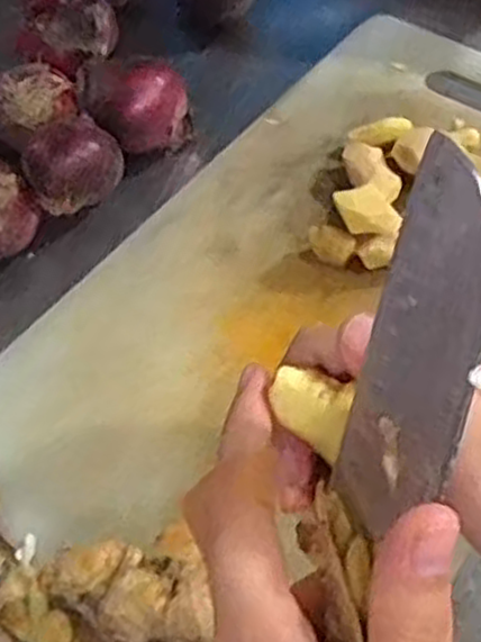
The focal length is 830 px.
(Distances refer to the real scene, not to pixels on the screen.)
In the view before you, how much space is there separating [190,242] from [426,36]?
22.5cm

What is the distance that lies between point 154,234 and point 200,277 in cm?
4.1

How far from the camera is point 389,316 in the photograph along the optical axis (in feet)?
0.69

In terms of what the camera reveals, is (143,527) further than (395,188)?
No

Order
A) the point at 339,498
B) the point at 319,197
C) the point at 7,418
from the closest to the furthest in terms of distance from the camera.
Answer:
the point at 339,498 < the point at 7,418 < the point at 319,197

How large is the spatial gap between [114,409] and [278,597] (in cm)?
23.6

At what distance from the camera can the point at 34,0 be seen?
20.52 inches

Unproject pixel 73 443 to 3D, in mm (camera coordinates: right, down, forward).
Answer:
(-80, 59, 423)

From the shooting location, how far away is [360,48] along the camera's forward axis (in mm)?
546

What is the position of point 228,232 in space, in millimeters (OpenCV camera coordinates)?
(-7, -51, 476)

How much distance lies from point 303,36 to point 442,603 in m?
0.48

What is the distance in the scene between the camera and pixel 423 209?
0.19 metres

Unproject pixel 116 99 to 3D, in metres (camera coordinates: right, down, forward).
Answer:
(-0.076, -0.135, 0.502)

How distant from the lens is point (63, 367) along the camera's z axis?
43.7cm

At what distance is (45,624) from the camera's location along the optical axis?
1.266 feet

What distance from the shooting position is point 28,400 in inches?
17.07

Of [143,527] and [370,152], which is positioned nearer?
[143,527]

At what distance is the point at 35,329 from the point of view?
17.54 inches

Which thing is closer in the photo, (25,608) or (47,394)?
(25,608)

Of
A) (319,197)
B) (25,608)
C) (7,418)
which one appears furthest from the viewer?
(319,197)

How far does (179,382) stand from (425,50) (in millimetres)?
285

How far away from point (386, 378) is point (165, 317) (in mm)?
254

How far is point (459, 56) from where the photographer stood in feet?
1.74
